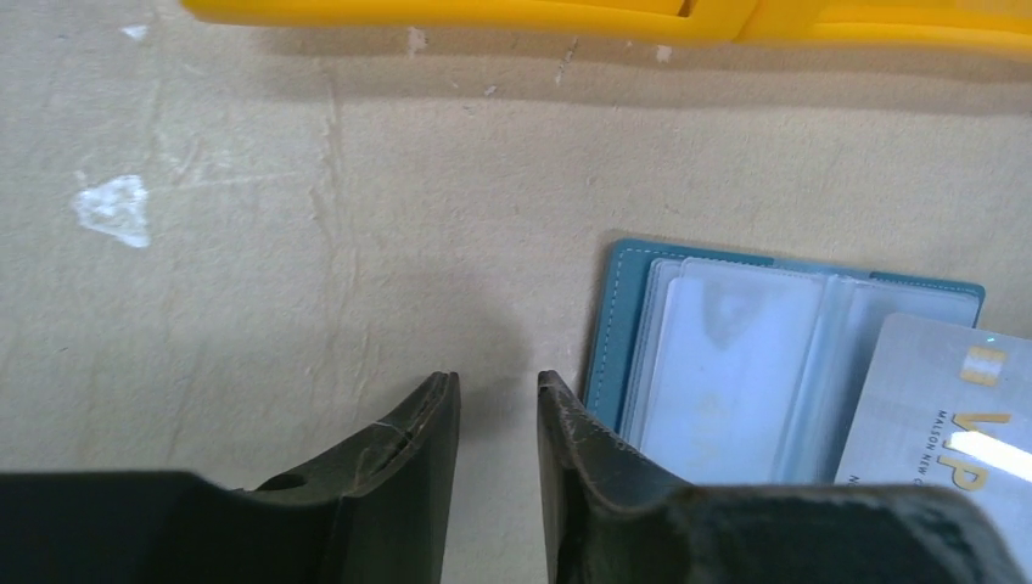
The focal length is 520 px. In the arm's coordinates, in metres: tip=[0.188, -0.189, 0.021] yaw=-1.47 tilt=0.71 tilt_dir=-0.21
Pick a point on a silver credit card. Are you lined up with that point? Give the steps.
Silver credit card: at (940, 432)
Spot straight below the gripper: (488, 373)
Offset right in the picture ≈ 0.137 m
Offset up in the picture ≈ -0.019 m
Picture right, in the arm's axes = (cos(yaw), sin(yaw)) = (cos(-1.47), sin(-1.47)) = (0.101, -0.995)
Picture up, in the arm's axes = (-sin(yaw), cos(yaw)) = (0.995, 0.101)
Move = offset right × picture right + offset up × picture up = 0.137 × (0.101, -0.995) + (-0.019) × (0.995, 0.101) = (-0.005, -0.138) m
Target = tip + move = (0.188, -0.189) + (-0.005, -0.138) = (0.183, -0.327) m
Distance to move = √((-0.005)² + (-0.138)²) = 0.138 m
Lined up (within 0.02 m)? 0.138 ≥ 0.02, so no
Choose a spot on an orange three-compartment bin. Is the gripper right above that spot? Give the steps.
Orange three-compartment bin: at (879, 24)
Spot straight below the gripper: (488, 373)
Offset right in the picture ≈ 0.092 m
Offset up in the picture ≈ 0.095 m
Picture right, in the arm's axes = (cos(yaw), sin(yaw)) = (cos(-1.47), sin(-1.47)) = (0.101, -0.995)
Picture up, in the arm's axes = (-sin(yaw), cos(yaw)) = (0.995, 0.101)
Move = offset right × picture right + offset up × picture up = 0.092 × (0.101, -0.995) + 0.095 × (0.995, 0.101) = (0.104, -0.082) m
Target = tip + move = (0.188, -0.189) + (0.104, -0.082) = (0.292, -0.271) m
Distance to move = √(0.104² + (-0.082)²) = 0.132 m
Lined up (within 0.02 m)? 0.132 ≥ 0.02, so no
